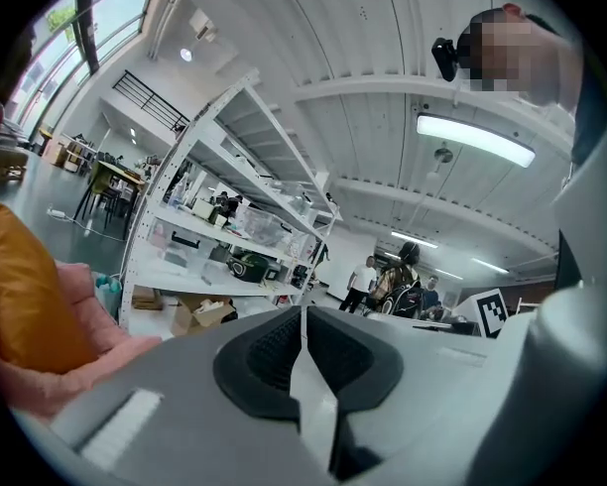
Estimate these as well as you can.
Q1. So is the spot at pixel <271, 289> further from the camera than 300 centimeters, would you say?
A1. Nope

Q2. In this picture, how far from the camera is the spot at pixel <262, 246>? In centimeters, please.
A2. 123.9 centimeters

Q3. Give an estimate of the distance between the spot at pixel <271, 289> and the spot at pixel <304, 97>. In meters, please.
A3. 2.159 meters

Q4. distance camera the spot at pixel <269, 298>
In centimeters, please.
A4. 236.8 centimeters

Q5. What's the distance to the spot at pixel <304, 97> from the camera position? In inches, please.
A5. 49.8 inches

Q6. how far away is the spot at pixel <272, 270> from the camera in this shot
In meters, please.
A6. 1.776 meters

